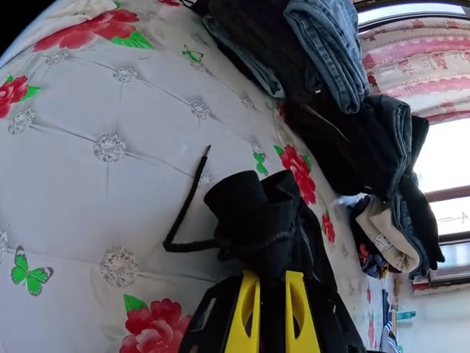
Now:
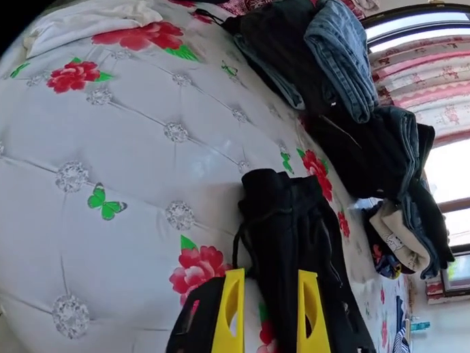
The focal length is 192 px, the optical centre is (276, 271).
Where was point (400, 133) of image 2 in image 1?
[392, 126]
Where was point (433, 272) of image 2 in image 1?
[422, 272]
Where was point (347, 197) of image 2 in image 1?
[332, 194]
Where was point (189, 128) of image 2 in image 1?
[128, 139]
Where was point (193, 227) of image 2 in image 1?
[138, 280]
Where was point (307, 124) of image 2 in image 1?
[287, 114]
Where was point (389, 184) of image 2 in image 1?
[379, 182]
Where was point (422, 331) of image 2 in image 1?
[408, 320]
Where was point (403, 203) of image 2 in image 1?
[393, 202]
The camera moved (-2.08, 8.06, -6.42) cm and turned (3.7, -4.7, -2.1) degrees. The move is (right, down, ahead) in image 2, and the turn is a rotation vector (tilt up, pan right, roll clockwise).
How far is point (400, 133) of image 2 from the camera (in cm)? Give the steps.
In image 1: (392, 126)
Lens distortion: too large to triangulate
Depth by eye ≈ 55.1 cm
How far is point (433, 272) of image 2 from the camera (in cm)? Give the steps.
In image 1: (422, 272)
Lens distortion: too large to triangulate
Depth by eye ≈ 79.2 cm
